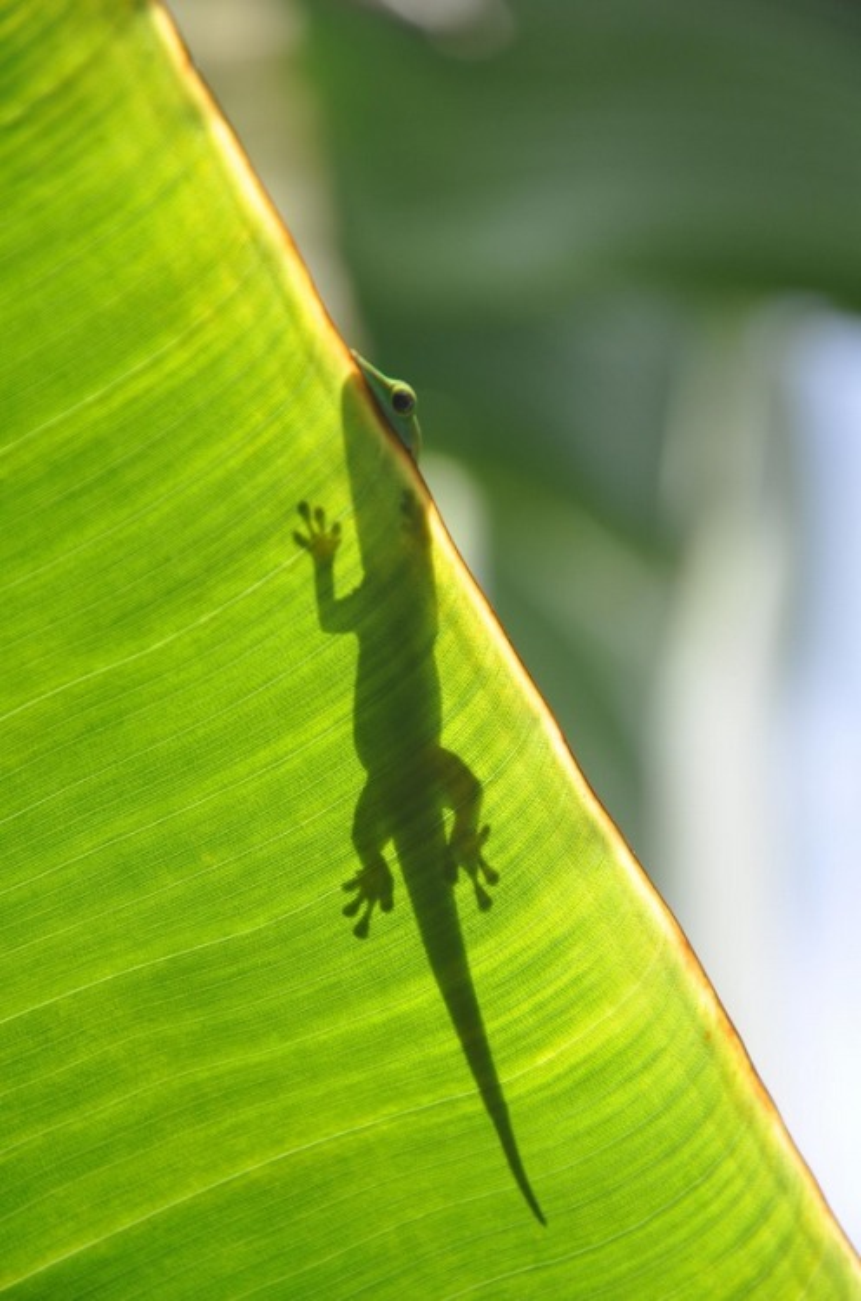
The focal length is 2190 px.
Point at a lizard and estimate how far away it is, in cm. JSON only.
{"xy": [412, 757], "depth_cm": 29.6}
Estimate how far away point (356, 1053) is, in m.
0.30
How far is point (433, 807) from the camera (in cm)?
29.9
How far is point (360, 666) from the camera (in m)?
0.29
